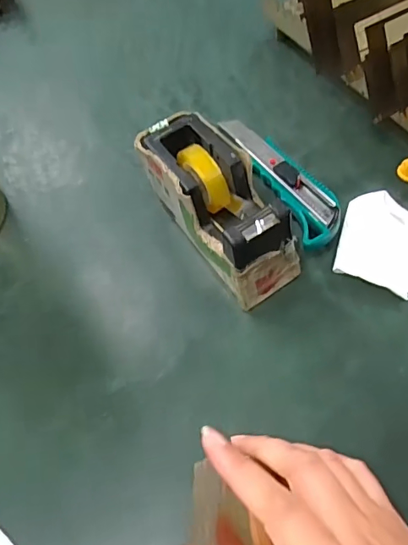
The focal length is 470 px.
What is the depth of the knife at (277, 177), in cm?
41.4
